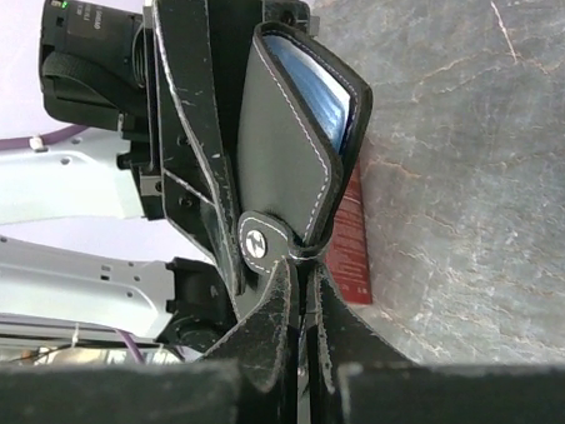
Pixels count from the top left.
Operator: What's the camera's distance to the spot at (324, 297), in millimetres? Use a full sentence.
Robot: The z-distance from the camera to the spot at (324, 297) is 112 millimetres.
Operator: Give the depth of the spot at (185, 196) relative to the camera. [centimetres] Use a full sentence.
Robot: Looking through the camera, the spot at (185, 196) is about 22.2 centimetres away.
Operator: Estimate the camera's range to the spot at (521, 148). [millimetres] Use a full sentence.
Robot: The spot at (521, 148) sits 329 millimetres from the camera.
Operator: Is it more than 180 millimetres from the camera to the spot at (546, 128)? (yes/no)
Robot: yes
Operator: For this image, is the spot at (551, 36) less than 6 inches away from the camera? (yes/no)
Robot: no
